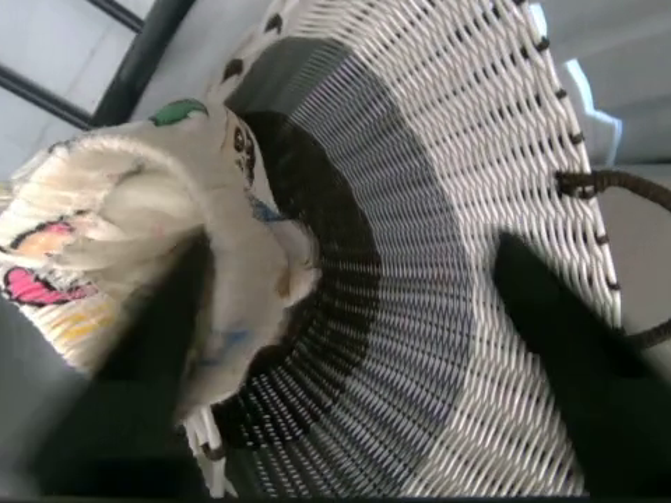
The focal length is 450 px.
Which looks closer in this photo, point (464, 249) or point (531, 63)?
point (531, 63)

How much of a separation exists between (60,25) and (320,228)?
0.400 meters

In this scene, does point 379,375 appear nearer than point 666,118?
Yes

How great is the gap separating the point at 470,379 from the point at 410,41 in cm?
31.8

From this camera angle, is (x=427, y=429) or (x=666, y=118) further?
(x=666, y=118)

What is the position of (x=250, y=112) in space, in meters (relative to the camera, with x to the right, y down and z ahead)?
(-0.099, -0.161, 0.522)

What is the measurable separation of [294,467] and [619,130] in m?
1.137

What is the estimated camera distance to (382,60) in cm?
38.5

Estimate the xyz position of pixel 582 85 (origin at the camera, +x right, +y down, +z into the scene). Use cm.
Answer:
(57.1, -38.4, 106.6)

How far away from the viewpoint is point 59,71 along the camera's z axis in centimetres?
52.8

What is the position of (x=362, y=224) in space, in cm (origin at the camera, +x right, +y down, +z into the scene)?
(3.3, -3.4, 57.3)

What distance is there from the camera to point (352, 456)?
50.8 centimetres

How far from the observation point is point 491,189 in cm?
39.1

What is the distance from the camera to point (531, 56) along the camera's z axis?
11.93 inches

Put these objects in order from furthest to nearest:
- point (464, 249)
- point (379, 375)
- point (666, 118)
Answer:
point (666, 118) > point (379, 375) > point (464, 249)

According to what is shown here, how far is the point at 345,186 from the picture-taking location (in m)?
0.556

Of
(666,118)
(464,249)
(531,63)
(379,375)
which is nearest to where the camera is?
(531,63)

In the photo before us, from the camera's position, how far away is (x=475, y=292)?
17.90 inches

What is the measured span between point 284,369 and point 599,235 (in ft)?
1.505

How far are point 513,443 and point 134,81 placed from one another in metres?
0.574

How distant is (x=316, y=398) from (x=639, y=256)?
28.95 inches

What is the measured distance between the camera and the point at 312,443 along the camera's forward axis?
1.824ft

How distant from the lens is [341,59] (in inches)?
15.77
